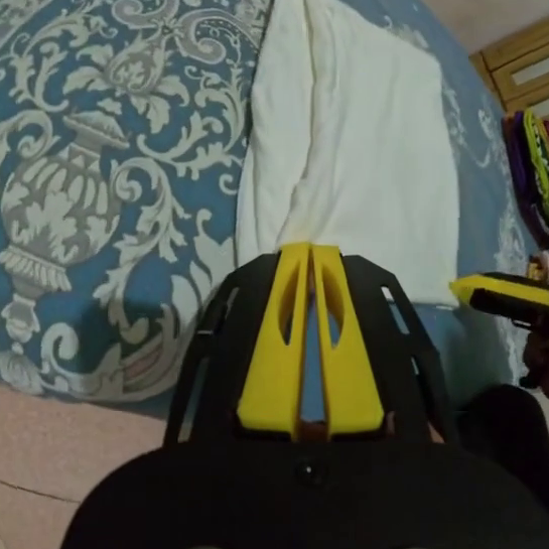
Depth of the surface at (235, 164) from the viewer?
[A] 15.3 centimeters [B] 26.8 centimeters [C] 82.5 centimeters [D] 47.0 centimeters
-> [B] 26.8 centimeters
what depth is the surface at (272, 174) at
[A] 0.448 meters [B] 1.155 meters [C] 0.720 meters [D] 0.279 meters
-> [D] 0.279 meters
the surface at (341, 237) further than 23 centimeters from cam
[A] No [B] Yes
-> [B] Yes
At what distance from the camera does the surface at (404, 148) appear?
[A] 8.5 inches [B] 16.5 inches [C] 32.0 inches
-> [B] 16.5 inches
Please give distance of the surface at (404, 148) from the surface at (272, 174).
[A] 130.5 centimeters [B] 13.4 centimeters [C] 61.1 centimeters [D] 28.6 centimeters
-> [D] 28.6 centimeters
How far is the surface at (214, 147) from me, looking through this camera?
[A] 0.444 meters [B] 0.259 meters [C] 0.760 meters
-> [B] 0.259 meters
